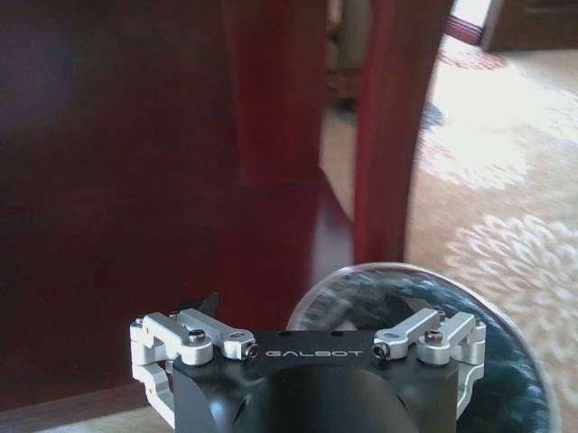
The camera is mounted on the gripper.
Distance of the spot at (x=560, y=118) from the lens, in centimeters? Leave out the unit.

124.4

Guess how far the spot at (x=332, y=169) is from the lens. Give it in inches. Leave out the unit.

40.0

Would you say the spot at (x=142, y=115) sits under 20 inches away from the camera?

no

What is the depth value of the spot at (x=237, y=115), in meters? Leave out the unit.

0.722

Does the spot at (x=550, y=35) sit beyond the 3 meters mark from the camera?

no

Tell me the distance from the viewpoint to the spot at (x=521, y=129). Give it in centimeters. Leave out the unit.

119.1

